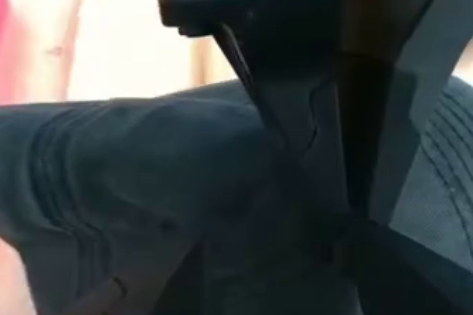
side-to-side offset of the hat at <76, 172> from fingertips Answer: 0.059 m left
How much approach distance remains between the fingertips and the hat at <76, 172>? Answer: 0.027 m
